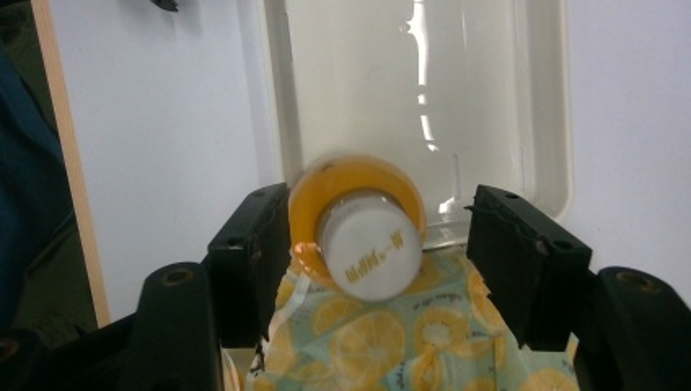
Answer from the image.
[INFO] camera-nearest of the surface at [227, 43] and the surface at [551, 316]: surface at [551, 316]
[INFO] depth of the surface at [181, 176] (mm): 259
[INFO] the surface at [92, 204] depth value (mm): 254
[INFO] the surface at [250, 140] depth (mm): 261
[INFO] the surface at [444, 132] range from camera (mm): 271
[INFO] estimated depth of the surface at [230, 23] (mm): 251
